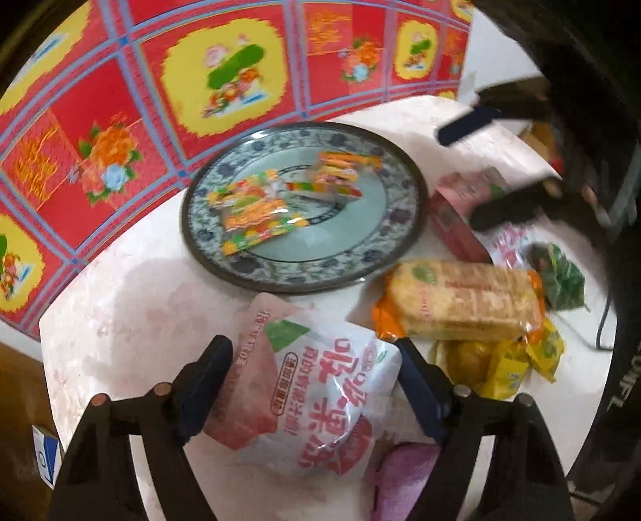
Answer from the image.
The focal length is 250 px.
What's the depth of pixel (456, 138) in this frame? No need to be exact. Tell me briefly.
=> Somewhere near 146 mm.
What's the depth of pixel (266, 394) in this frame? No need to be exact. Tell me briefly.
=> Somewhere near 85 mm.
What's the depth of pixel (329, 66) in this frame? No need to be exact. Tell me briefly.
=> Somewhere near 200 mm.
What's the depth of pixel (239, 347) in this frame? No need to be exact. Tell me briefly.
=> Somewhere near 99 mm.
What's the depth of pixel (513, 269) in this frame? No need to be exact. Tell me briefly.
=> Somewhere near 103 mm.
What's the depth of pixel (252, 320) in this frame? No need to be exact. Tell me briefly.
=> Somewhere near 104 mm.
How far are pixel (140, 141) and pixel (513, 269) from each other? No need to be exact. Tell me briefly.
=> It comes to 285 mm.
